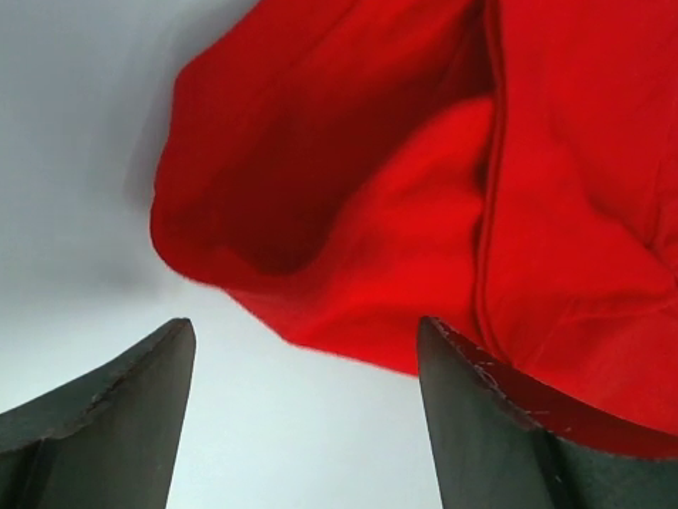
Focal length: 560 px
Could you estimate how far pixel <17, 124> is from the camera?
=> 0.116 m
Which is closest to the camera between pixel <198, 387> and pixel <648, 56>?
=> Pixel <198, 387>
I want to know how far pixel <198, 387> is from pixel <256, 33>.
=> 0.112 m
From the viewpoint of this shot, is pixel <256, 33> under 0.3 m away? (yes/no)
=> Yes
